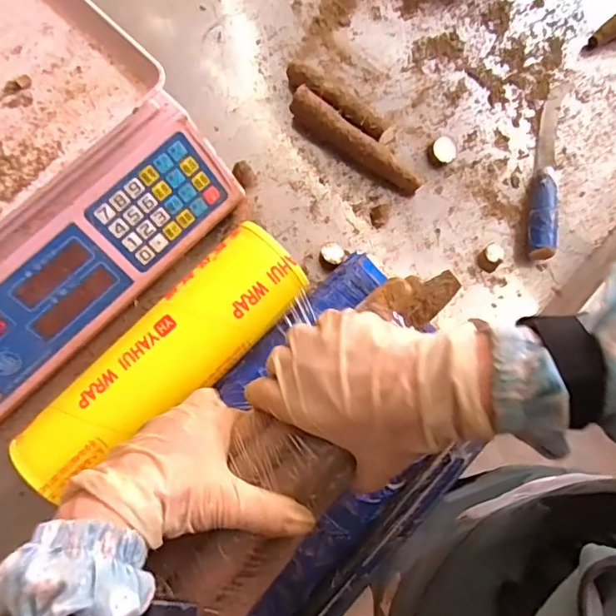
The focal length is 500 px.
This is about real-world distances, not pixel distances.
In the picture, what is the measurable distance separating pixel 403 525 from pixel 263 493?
0.414ft

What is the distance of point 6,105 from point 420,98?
1.330ft

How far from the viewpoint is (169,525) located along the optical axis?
0.933ft

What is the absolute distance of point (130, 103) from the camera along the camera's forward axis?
41.0 centimetres

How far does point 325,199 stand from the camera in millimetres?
519

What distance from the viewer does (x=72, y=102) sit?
0.41 metres

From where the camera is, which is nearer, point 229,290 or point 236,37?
point 229,290

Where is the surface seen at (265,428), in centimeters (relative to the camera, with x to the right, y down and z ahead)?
(-2.9, 8.3, 34.1)

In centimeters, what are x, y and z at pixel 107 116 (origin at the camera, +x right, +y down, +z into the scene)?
(-16.4, -15.6, 40.5)

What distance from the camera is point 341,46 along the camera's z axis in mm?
565

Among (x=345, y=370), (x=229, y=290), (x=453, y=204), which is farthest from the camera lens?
(x=453, y=204)

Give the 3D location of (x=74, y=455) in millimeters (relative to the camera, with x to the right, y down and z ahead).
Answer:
(-179, 113, 380)

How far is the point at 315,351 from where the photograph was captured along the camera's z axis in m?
0.32

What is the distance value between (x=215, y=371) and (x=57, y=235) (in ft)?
0.58

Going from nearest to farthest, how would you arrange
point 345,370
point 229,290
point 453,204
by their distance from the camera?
point 345,370 < point 229,290 < point 453,204

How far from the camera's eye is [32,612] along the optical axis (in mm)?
231

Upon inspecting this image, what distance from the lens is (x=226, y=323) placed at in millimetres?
414

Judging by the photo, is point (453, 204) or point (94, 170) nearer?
point (94, 170)

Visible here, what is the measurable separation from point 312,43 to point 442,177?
8.58 inches

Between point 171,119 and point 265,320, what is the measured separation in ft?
0.65

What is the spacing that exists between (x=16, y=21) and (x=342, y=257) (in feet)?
1.16

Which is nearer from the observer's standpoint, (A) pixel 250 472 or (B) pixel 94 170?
(A) pixel 250 472

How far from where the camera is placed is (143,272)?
46.8cm
